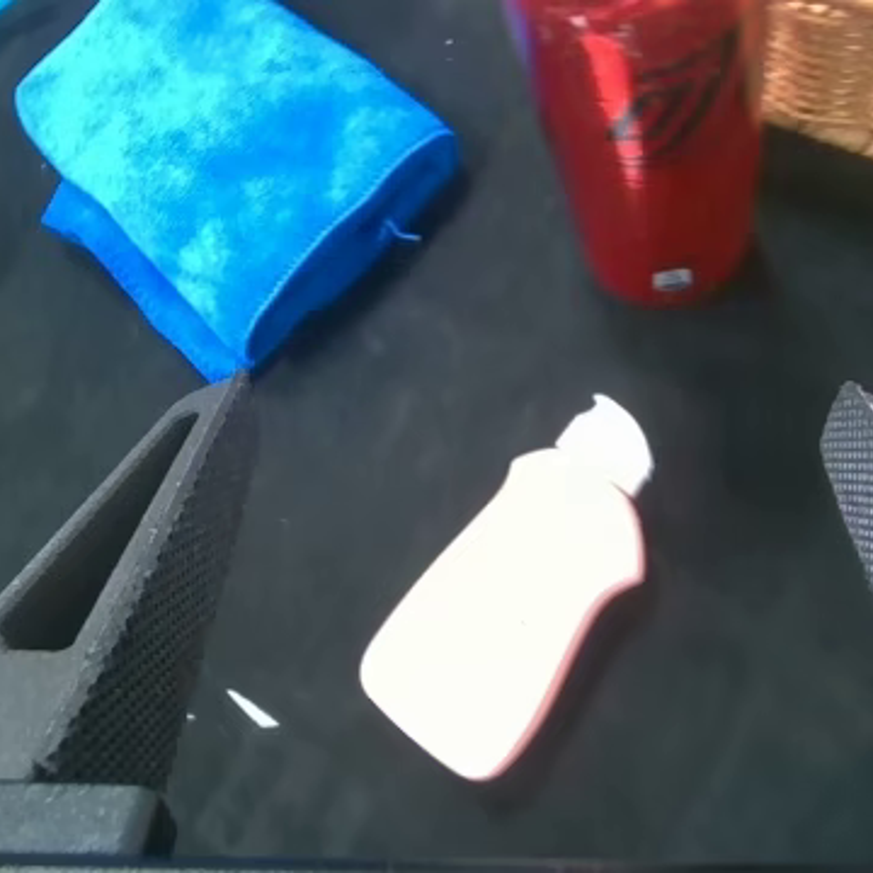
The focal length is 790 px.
In camera coordinates, the pink bottle has a depth of 0.229 m.
The maximum extent of the pink bottle is roughly 0.112 m.
The breadth of the pink bottle is about 0.047 m.
